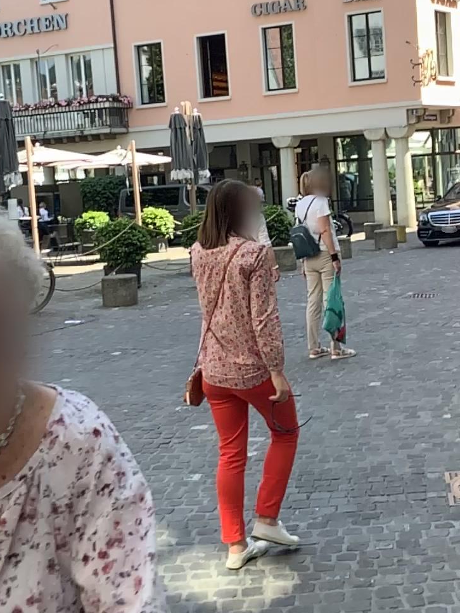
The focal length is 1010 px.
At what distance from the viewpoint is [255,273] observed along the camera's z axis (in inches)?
164

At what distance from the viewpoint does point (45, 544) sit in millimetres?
1352

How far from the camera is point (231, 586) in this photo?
162 inches

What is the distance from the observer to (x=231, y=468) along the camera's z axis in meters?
4.35

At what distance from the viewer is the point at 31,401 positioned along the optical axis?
1.41 metres

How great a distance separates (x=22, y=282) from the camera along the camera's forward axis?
1.35 meters

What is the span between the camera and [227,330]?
4195mm

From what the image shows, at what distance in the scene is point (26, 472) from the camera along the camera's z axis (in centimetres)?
137
